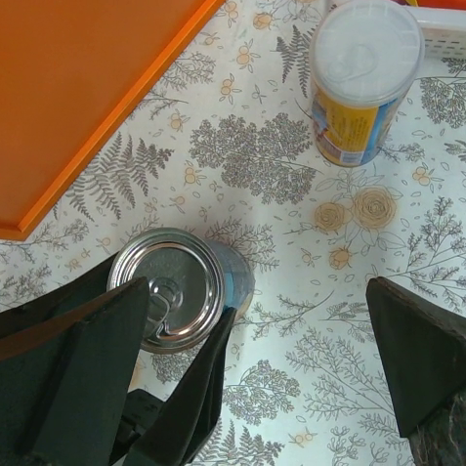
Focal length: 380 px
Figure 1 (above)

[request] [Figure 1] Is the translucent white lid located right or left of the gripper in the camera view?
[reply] right
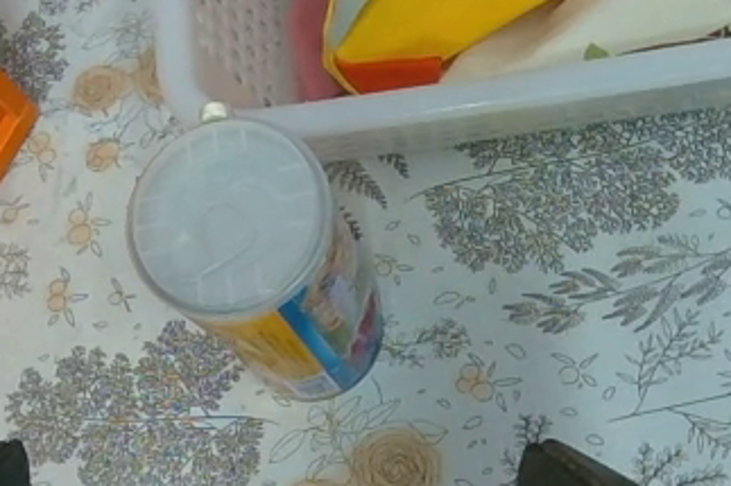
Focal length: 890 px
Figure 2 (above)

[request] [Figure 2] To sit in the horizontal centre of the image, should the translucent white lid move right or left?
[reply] right
